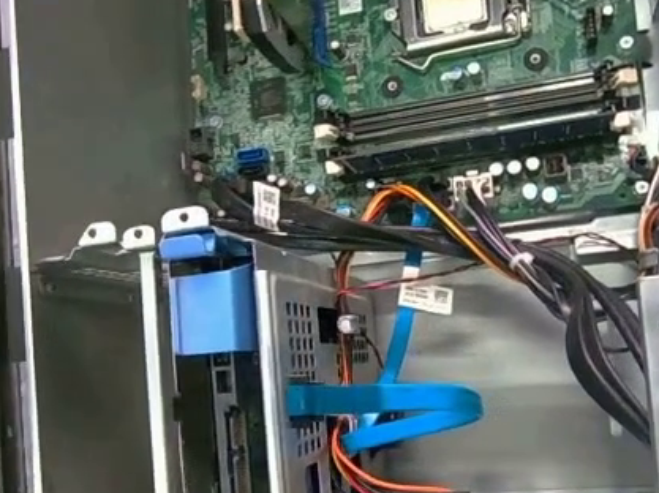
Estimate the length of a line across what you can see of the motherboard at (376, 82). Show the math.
True size ≈ 24.5 cm
Edges: (192, 82), (639, 82)
Size in pixels = 639 - 192 = 447 px
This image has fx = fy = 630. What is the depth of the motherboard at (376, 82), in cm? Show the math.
Depth = focal length × true size / size in pixels = 630 × 24.5 / 447 = 34.5 cm
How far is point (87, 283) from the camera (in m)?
0.27
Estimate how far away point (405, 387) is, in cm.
18.0
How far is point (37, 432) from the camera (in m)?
0.21
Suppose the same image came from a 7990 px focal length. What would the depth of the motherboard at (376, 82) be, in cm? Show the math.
Depth = focal length × true size / size in pixels = 7990 × 24.5 / 447 = 437.9 cm
